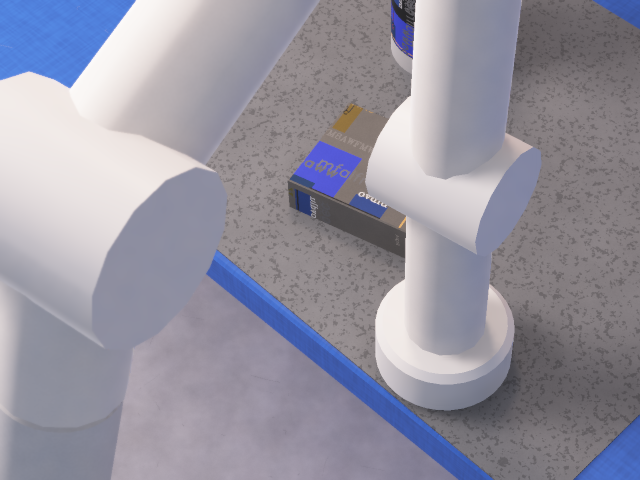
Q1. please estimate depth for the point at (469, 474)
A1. about 83.6 centimetres

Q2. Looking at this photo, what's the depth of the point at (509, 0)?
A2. about 63.2 centimetres

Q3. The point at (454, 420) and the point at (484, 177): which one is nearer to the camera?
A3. the point at (484, 177)

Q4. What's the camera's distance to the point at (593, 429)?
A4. about 83.6 centimetres

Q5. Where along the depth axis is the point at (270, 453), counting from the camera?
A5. about 154.3 centimetres

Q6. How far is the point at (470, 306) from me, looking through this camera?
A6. about 79.7 centimetres

